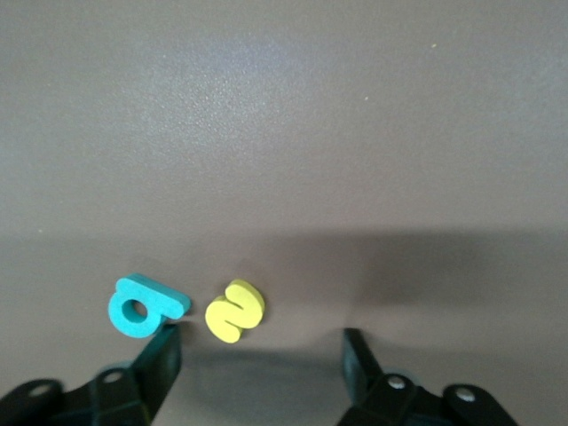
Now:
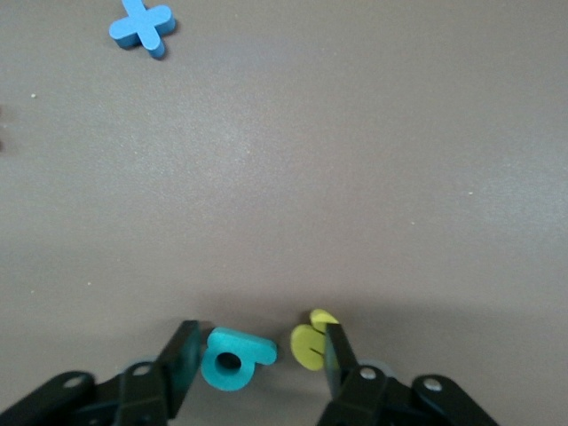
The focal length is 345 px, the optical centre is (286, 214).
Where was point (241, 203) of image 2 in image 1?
[169, 116]
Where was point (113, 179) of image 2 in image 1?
[35, 119]
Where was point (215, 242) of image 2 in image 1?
[151, 165]
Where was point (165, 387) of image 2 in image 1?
on the gripper
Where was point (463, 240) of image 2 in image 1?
[432, 107]
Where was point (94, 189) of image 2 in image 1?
[20, 134]
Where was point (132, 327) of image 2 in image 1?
[91, 266]
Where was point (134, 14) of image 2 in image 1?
out of view
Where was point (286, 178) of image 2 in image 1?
[211, 77]
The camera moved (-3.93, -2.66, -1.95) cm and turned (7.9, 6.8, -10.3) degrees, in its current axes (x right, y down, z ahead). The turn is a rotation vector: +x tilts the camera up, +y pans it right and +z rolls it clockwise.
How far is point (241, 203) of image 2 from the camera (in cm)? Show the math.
Same point in image 1: (169, 116)
Lens distortion: small
Without the rotation = (169, 116) rotated by (-7.9, -6.8, 10.3) degrees = (142, 139)
Disparity in x = 142 − 241 = -99 px
Pixels from centre = 142 − 286 = -144 px
Depth = (focal length × move right − pixels from centre × move ahead) ÷ disparity = (345 × (-3.93) − (-144) × (-1.95)) ÷ (-99) = (-1355.85 − 280.8) ÷ (-99) = -1636.65 ÷ (-99) = 16.5 cm
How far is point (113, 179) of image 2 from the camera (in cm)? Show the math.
Same point in image 1: (35, 119)
Lens distortion: small
Without the rotation = (35, 119) rotated by (-7.9, -6.8, 10.3) degrees = (-3, 113)
Disparity in x = -3 − 113 = -116 px
Pixels from centre = -3 − 286 = -289 px
Depth = (focal length × move right − pixels from centre × move ahead) ÷ disparity = (345 × (-3.93) − (-289) × (-1.95)) ÷ (-116) = (-1355.85 − 563.55) ÷ (-116) = -1919.4 ÷ (-116) = 16.5 cm
